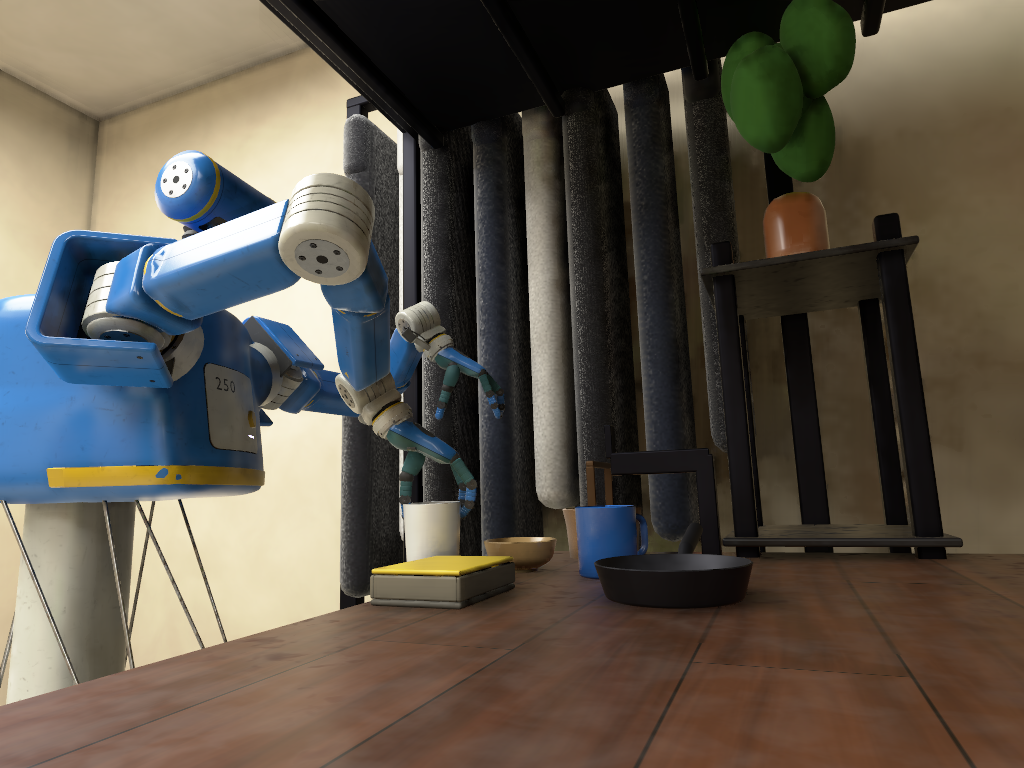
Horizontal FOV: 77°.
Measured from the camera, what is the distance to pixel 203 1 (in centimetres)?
238.4

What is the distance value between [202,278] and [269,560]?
184.8 centimetres

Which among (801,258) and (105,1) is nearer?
(801,258)

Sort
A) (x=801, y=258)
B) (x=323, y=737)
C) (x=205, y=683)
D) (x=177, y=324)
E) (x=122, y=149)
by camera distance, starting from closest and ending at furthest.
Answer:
(x=323, y=737) < (x=205, y=683) < (x=177, y=324) < (x=801, y=258) < (x=122, y=149)

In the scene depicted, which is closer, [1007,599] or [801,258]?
[1007,599]

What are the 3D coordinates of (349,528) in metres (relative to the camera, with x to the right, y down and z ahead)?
(-0.448, 0.398, 1.768)

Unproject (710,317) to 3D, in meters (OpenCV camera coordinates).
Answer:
(0.479, -0.160, 1.547)

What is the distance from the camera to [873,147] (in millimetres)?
1752

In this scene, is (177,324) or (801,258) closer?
(177,324)

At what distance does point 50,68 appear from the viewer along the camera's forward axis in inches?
107.21

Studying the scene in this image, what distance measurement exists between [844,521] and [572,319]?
34.41 inches

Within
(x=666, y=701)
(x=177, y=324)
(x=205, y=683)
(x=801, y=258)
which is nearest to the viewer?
(x=666, y=701)

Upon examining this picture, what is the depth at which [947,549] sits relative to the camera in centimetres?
155.8

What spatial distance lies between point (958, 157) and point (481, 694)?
189.9cm

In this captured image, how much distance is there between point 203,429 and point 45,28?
8.262 ft

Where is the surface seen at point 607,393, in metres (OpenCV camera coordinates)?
(0.230, 0.023, 1.545)

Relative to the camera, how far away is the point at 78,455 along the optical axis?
88.1 centimetres

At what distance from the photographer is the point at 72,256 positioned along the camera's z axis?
83.9 cm

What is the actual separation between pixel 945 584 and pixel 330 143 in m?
2.44

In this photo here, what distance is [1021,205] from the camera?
1.60 meters

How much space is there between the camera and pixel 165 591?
2.52 metres

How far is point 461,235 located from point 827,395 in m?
1.10

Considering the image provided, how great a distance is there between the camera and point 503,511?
1630 millimetres
